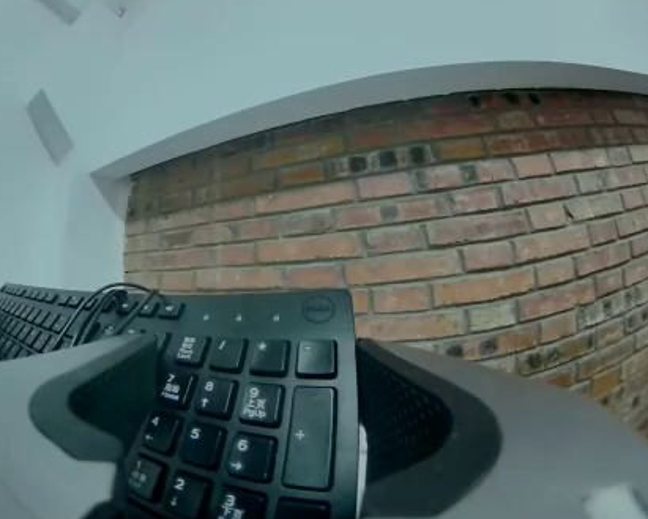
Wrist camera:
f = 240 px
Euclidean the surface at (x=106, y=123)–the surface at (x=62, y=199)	272 millimetres
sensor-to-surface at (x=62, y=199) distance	399 millimetres
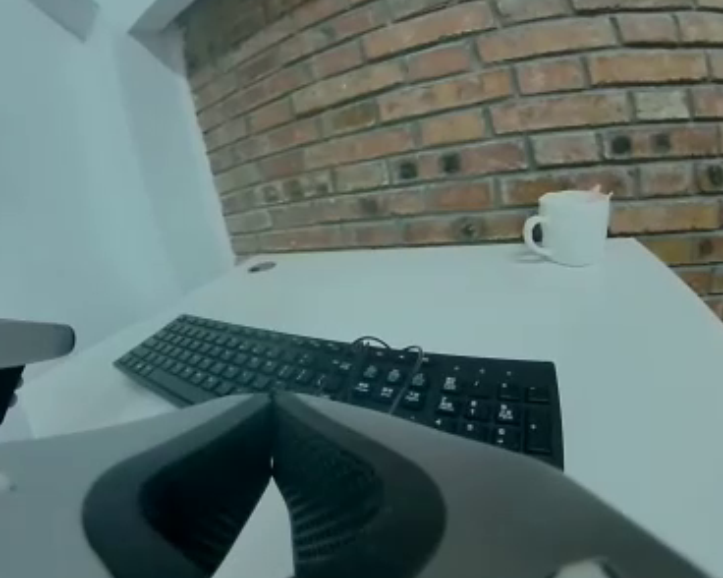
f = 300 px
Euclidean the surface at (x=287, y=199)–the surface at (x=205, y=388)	498 millimetres
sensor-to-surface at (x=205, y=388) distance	243 millimetres
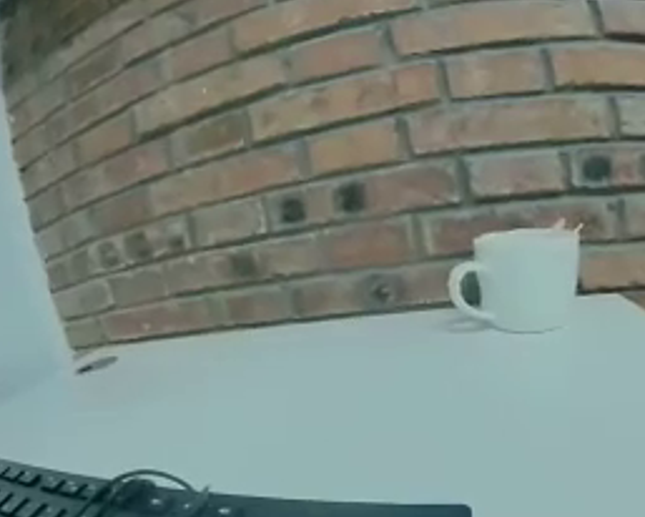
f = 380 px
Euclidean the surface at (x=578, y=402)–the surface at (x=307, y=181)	378 millimetres
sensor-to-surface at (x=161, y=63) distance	509 millimetres
